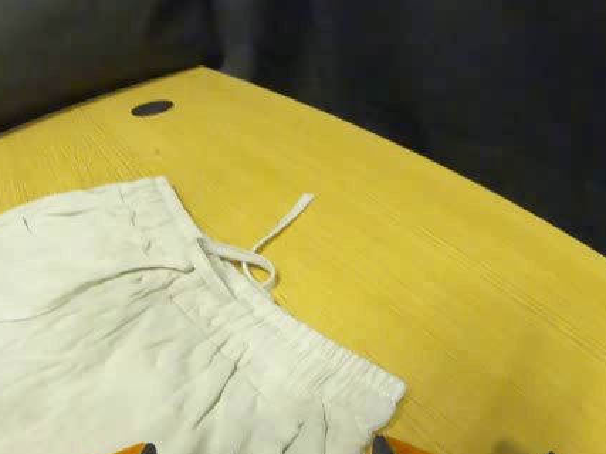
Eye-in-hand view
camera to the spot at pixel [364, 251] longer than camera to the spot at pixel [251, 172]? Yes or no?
No.
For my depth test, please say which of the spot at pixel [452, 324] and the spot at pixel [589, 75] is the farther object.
The spot at pixel [589, 75].
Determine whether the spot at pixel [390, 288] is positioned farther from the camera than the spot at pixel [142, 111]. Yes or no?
No.
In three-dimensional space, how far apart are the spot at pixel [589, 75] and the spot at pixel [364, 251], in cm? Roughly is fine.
About 57 cm.
